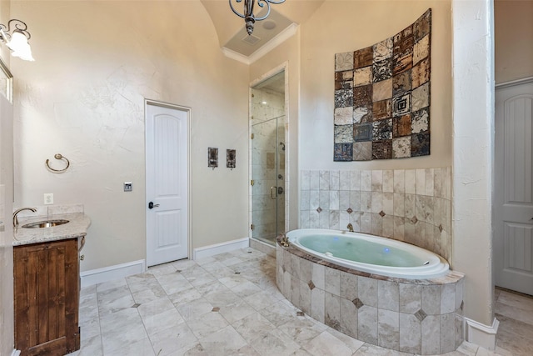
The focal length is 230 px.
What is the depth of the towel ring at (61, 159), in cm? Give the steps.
Opposite edges: (44, 163), (70, 163)
Real size: about 27.7 cm
Size in pixels = 70 - 44 = 26 px
Distance from the camera = focal length * real size / size in pixels = 230 * 27.7 / 26 = 245.0 cm
